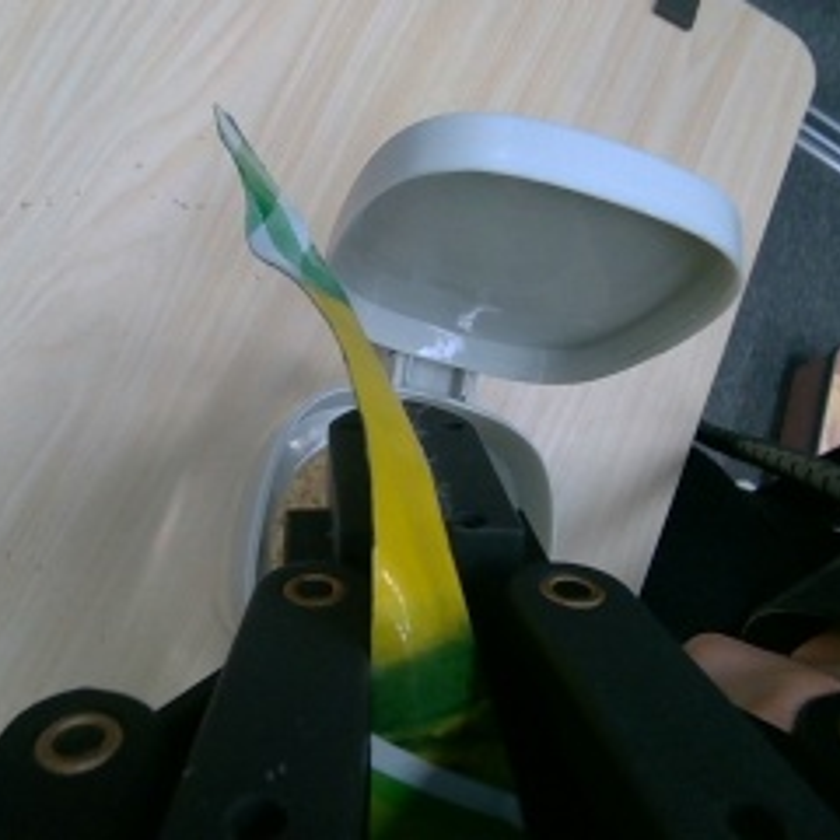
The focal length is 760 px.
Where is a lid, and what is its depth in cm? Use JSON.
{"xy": [537, 250], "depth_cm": 14.9}
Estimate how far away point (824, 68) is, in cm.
125.8
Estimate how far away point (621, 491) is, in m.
0.311
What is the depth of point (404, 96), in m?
0.328
